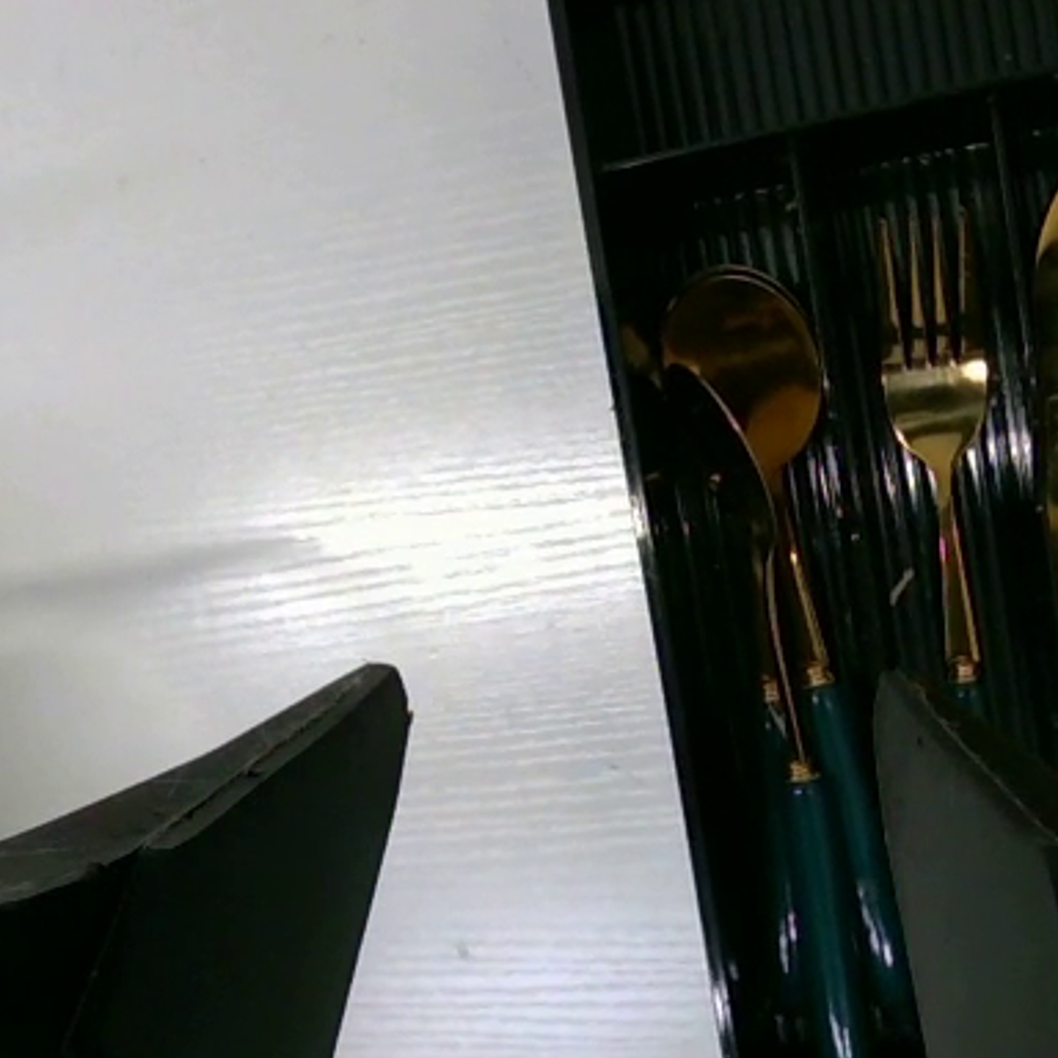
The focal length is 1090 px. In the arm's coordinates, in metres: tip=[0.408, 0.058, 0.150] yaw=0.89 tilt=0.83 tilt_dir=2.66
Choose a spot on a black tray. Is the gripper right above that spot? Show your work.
Black tray: at (929, 26)
Going straight down, the gripper lands at: (762, 603)
Error right in the picture ≈ 0.038 m
Error up in the picture ≈ 0.138 m
Picture right, in the arm's axes = (cos(yaw), sin(yaw)) = (cos(0.89), sin(0.89)) = (0.629, 0.777)
Picture up, in the arm's axes = (-sin(yaw), cos(yaw)) = (-0.777, 0.629)
Move = error right · picture right + error up · picture up = 0.038 · (0.629, 0.777) + 0.138 · (-0.777, 0.629) = (-0.083, 0.116) m
New position = tip + move = (0.408, 0.058) + (-0.083, 0.116) = (0.325, 0.174) m
Length of the move = √((-0.083)² + 0.116²) = 0.143 m
Lined up (within 0.02 m)? 0.143 ≥ 0.02, so no
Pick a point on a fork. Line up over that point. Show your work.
Fork: at (938, 395)
Going straight down, the gripper lands at: (762, 603)
Error right in the picture ≈ 0.041 m
Error up in the picture ≈ 0.051 m
Picture right, in the arm's axes = (cos(yaw), sin(yaw)) = (cos(0.89), sin(0.89)) = (0.629, 0.777)
Picture up, in the arm's axes = (-sin(yaw), cos(yaw)) = (-0.777, 0.629)
Move = error right · picture right + error up · picture up = 0.041 · (0.629, 0.777) + 0.051 · (-0.777, 0.629) = (-0.014, 0.064) m
New position = tip + move = (0.408, 0.058) + (-0.014, 0.064) = (0.394, 0.122) m
Length of the move = √((-0.014)² + 0.064²) = 0.066 m
Lined up to begin with (within 0.02 m)? 0.066 ≥ 0.02, so no
